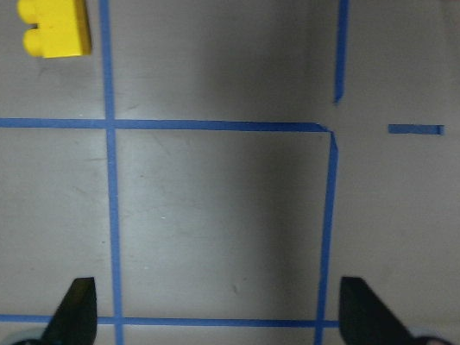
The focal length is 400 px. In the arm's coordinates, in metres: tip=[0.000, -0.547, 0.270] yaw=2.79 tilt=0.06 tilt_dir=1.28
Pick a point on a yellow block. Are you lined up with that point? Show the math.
Yellow block: pixel (56, 21)
Going straight down, the gripper lands at: (201, 150)
Offset right in the image ~ -0.134 m
Offset up in the image ~ 0.132 m
Image right, in the arm's axes = (cos(yaw), sin(yaw)) = (cos(2.79), sin(2.79)) = (-0.939, 0.344)
Image up, in the arm's axes = (-sin(yaw), cos(yaw)) = (-0.344, -0.939)
Move = offset right * image right + offset up * image up = -0.134 * (-0.939, 0.344) + 0.132 * (-0.344, -0.939) = (0.080, -0.170) m
Goal = tip + move = (0.000, -0.547) + (0.080, -0.170) = (0.080, -0.717) m
Length of the move = sqrt(0.080**2 + (-0.170)**2) = 0.188 m
Lined up (within 0.02 m)? 0.188 >= 0.02, so no
